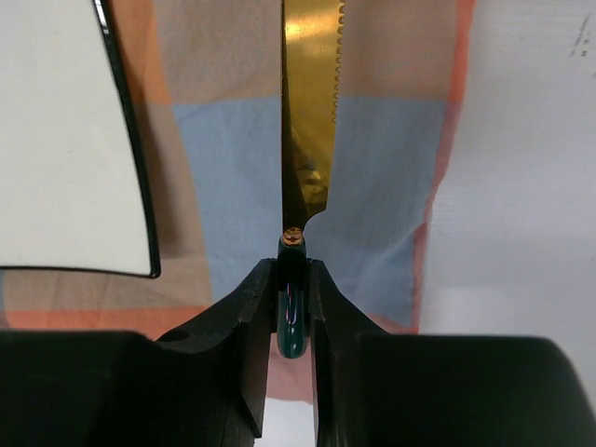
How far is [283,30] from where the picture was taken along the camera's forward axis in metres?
0.111

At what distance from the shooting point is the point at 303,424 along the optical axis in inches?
10.53

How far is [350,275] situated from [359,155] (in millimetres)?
56

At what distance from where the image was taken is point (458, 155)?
0.161m

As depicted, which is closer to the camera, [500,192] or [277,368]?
[500,192]

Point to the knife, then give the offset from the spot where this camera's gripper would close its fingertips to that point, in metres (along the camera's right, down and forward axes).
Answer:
[312, 112], offset (0.008, -0.055, -0.028)

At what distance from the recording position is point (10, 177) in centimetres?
15.3

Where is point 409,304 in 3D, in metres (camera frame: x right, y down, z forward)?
(0.048, 0.039, 0.169)

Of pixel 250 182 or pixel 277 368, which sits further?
pixel 277 368

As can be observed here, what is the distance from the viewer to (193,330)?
7.8 centimetres

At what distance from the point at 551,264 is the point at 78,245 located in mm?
237

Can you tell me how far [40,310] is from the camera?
0.190 metres

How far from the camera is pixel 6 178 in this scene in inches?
6.02

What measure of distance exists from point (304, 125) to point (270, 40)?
0.033m

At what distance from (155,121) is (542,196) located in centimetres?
17.5

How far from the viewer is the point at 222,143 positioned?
5.78 inches

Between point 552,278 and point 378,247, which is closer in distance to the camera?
point 378,247

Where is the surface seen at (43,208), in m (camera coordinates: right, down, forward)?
(-0.116, -0.006, 0.160)
